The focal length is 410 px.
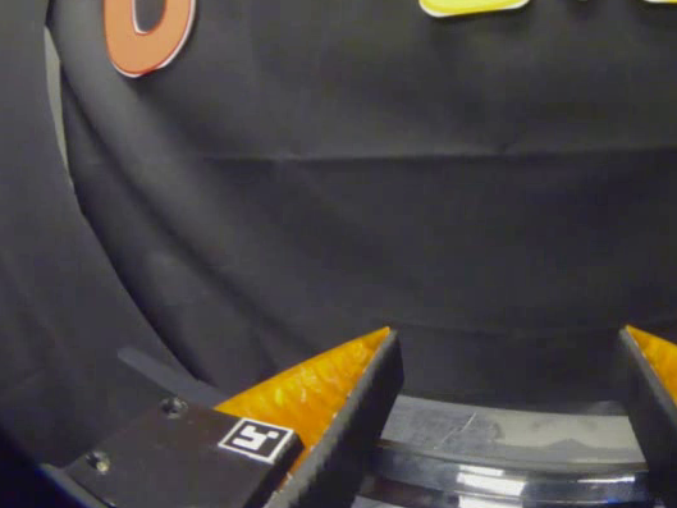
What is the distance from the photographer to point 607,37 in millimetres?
261

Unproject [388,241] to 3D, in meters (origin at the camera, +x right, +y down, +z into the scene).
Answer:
(0.063, -0.019, 0.518)

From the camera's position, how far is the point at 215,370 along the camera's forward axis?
984 millimetres

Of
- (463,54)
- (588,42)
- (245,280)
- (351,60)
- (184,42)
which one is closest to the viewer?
(588,42)

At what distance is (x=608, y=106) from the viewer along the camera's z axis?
0.986ft

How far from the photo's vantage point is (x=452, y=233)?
0.467 m

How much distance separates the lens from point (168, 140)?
0.622 metres

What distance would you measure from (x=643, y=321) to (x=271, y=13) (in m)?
0.651

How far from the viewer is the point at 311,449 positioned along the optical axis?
3.56 inches

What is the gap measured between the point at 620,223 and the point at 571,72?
199 millimetres

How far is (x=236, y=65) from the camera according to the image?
0.476 metres

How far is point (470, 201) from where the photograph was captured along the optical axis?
431mm

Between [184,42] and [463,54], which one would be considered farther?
[184,42]

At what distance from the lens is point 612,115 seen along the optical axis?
11.96 inches

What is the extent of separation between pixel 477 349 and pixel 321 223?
30.4 cm

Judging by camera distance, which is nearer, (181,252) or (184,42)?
(184,42)

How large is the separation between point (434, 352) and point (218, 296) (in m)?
0.439

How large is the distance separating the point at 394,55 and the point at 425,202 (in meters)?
0.190

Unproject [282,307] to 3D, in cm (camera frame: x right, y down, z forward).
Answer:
(-10.5, 10.8, 71.9)

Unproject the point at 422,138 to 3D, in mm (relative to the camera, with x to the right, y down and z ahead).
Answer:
(86, -138, 411)

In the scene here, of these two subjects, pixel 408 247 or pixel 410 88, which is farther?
pixel 408 247

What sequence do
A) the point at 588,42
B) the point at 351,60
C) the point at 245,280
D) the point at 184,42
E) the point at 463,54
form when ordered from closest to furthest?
1. the point at 588,42
2. the point at 463,54
3. the point at 351,60
4. the point at 184,42
5. the point at 245,280

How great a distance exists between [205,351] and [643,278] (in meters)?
0.928
